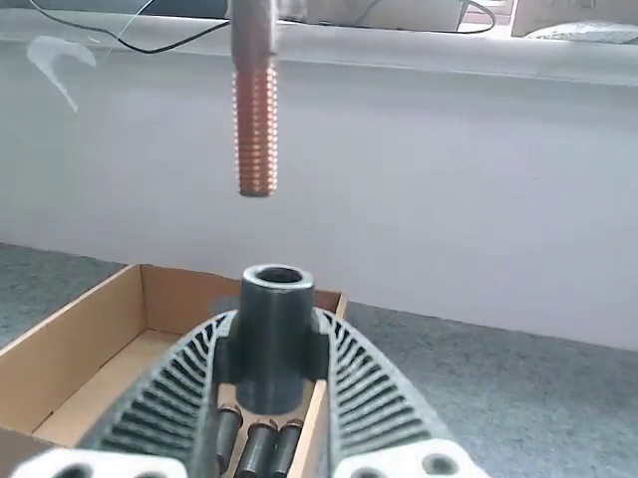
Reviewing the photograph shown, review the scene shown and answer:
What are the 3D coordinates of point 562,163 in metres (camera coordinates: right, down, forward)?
(0.216, -0.058, 0.391)

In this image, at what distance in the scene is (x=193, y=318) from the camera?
1.308 ft

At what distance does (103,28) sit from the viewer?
409 mm

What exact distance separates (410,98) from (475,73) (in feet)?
0.21

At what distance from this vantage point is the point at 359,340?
11.0 centimetres

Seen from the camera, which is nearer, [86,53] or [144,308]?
[144,308]

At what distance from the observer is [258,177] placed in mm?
97

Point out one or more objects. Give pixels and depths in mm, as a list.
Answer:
- dark sleeve [274,330]: 112 mm

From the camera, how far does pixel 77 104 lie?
1.603 feet

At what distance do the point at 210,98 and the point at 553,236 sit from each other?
34.9 centimetres

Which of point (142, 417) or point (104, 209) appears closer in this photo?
point (142, 417)

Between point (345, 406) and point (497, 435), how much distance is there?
27.7cm

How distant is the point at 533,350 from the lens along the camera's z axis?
1.377ft

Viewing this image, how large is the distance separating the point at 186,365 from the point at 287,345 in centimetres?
2.5

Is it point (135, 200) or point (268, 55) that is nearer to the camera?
point (268, 55)

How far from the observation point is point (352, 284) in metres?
0.48

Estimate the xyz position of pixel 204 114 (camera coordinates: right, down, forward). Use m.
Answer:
(-0.108, -0.118, 0.456)

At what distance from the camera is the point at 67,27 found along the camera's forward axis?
42.1 centimetres
